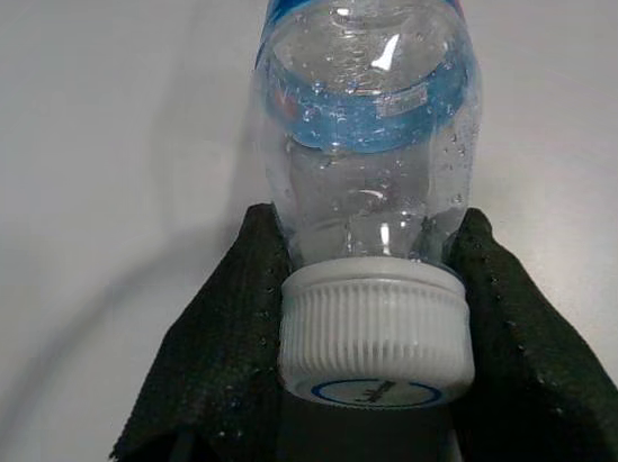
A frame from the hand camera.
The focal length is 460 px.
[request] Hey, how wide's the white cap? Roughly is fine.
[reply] It measures about 29 mm.
